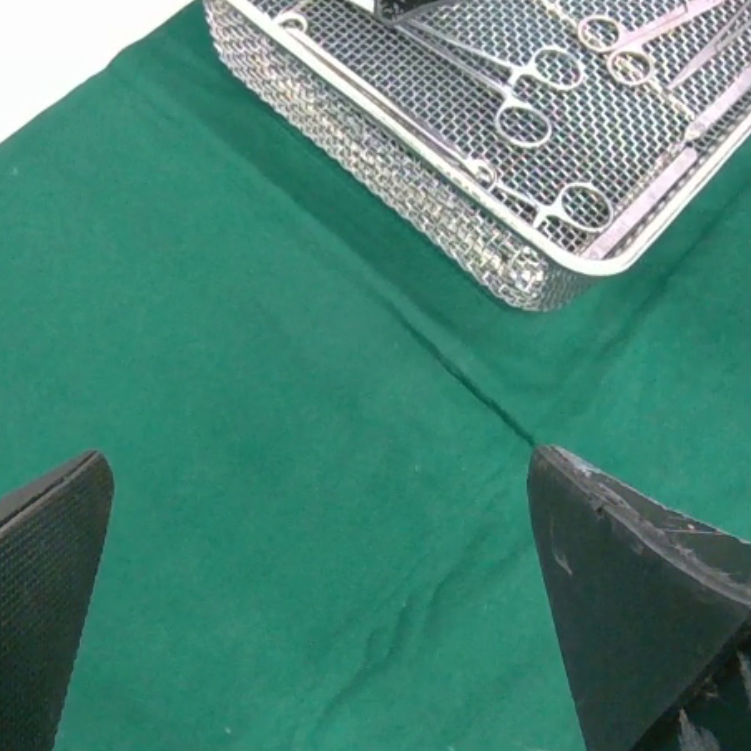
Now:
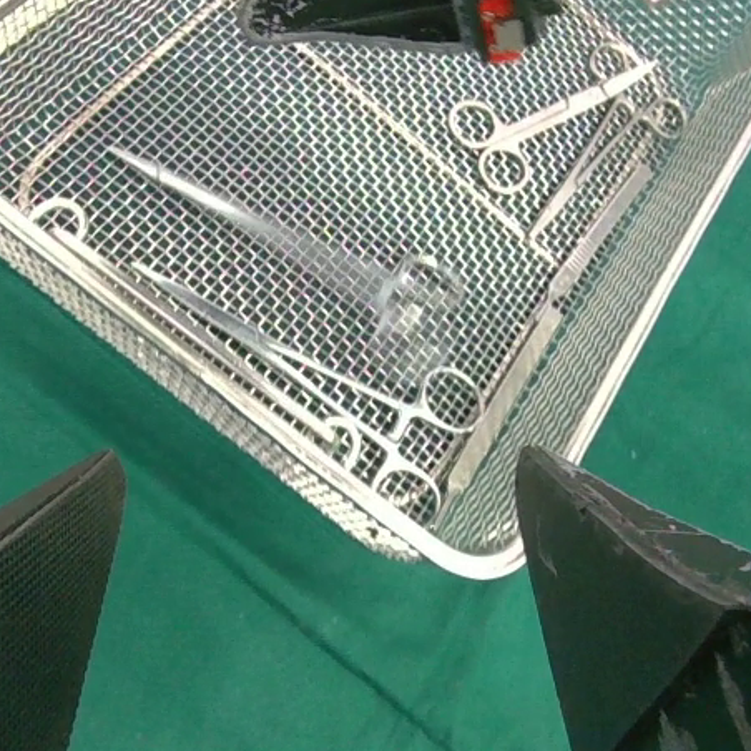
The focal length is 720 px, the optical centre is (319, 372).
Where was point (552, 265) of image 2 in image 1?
[688, 114]
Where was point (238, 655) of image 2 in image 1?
[393, 371]
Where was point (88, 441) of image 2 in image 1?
[294, 213]
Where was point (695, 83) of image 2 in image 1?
out of view
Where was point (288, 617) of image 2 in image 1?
[434, 351]
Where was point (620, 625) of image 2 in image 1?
on the gripper
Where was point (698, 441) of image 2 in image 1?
out of view
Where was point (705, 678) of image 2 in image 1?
on the gripper
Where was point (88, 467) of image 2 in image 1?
on the gripper
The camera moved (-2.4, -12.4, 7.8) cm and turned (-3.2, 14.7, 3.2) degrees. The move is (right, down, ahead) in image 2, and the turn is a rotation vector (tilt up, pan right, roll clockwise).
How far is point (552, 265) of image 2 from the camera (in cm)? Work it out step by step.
In image 1: (688, 114)
Lens distortion: small
Without the rotation = (688, 114) rotated by (3.2, -14.7, -3.2) degrees = (468, 78)
Shift in y = 78 - 265 = -187 px
Pixels from centre = 78 - 372 = -294 px
Depth = (focal length * move down - pixels from centre * move ahead) / shift = (720 * (-12.4) - (-294) * 7.8) / (-187) = (-8928 - (-2293.2)) / (-187) = -6634.8 / (-187) = 35.5 cm
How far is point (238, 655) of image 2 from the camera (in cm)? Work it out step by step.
In image 1: (393, 371)
Lens distortion: small
Without the rotation = (393, 371) rotated by (3.2, -14.7, -3.2) degrees = (206, 331)
Shift in y = 331 - 655 = -324 px
Pixels from centre = 331 - 372 = -41 px
Depth = (focal length * move down - pixels from centre * move ahead) / shift = (720 * (-12.4) - (-41) * 7.8) / (-324) = (-8928 - (-319.8)) / (-324) = -8608.2 / (-324) = 26.6 cm
